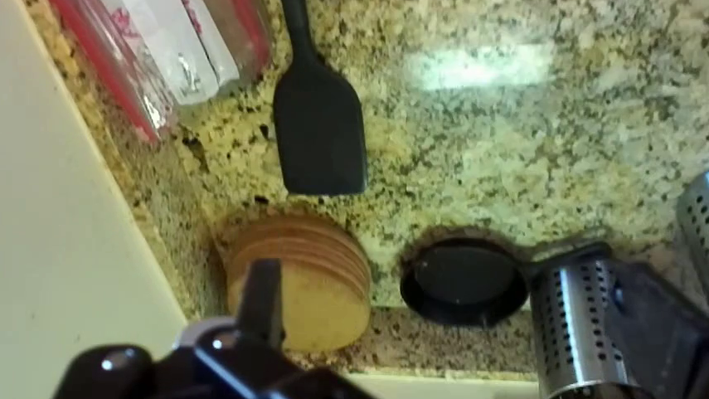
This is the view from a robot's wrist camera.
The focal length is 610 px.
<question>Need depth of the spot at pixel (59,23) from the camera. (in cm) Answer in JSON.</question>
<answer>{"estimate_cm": 49.0}</answer>
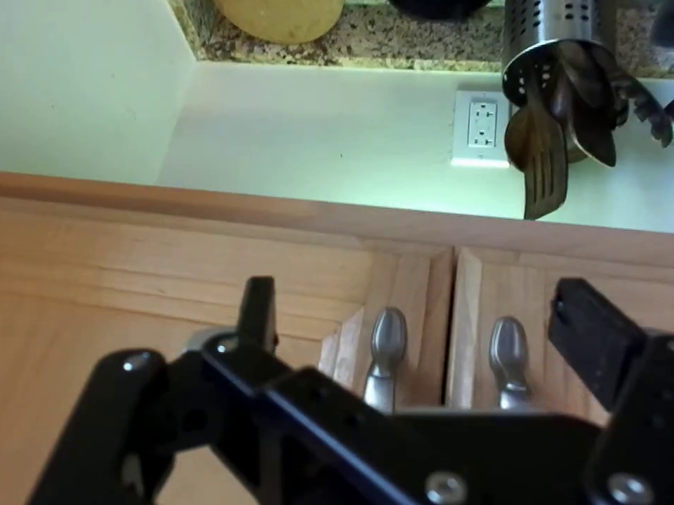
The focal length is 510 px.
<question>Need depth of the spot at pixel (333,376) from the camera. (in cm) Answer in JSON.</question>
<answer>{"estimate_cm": 24.1}</answer>
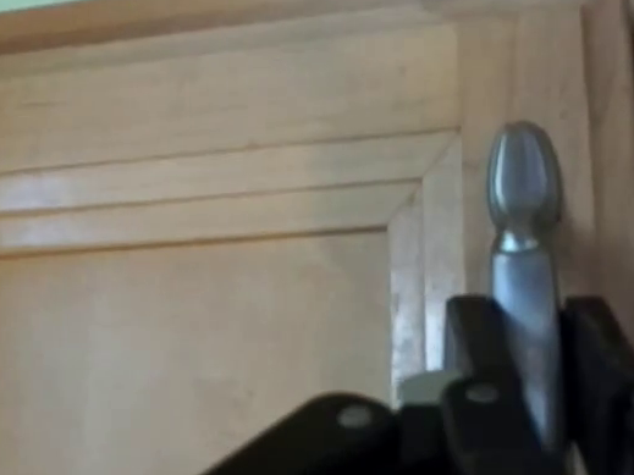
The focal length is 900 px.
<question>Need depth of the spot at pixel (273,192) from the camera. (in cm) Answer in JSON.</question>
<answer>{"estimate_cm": 22.3}</answer>
